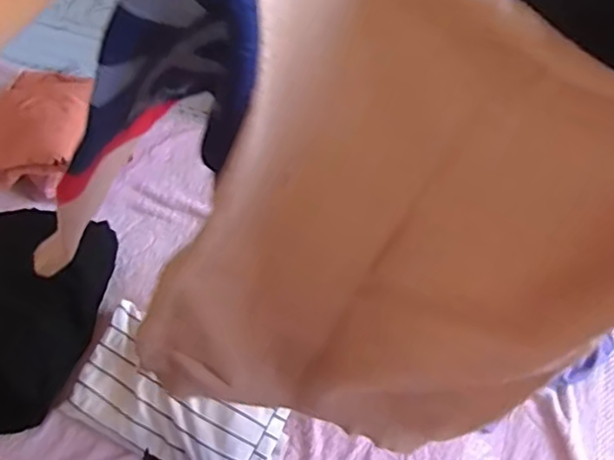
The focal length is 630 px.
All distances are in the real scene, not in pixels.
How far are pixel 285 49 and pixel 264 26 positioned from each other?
0.049 m

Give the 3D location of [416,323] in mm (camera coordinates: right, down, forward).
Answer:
(98, 85, 585)

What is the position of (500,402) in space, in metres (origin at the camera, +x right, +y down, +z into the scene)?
(0.179, 0.161, 0.611)

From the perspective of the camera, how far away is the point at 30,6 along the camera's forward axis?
0.924ft

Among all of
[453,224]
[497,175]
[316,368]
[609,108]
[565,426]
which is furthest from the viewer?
[565,426]

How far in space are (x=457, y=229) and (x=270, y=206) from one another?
14.9cm

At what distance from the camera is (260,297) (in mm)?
567

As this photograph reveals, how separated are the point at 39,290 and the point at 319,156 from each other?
586mm

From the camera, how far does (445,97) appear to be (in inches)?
16.32

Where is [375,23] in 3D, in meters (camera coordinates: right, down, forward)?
(0.041, -0.127, 0.394)

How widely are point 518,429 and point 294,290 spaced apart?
1.435 feet

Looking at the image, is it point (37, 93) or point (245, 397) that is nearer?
point (245, 397)

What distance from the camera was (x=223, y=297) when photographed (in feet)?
1.754

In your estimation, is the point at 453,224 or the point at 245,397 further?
the point at 245,397

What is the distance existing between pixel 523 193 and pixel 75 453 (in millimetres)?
657

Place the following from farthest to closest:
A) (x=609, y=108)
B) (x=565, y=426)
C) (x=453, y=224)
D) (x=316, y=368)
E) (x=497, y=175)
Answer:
(x=565, y=426)
(x=316, y=368)
(x=453, y=224)
(x=497, y=175)
(x=609, y=108)

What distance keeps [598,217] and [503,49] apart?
0.126 meters

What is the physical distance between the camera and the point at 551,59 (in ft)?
1.253

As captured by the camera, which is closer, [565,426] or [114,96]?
[114,96]

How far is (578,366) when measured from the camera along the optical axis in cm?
87.9

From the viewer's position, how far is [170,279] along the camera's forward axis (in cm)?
47.4

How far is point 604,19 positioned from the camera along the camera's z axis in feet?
1.116

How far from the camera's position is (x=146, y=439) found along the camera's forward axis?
78.6 centimetres
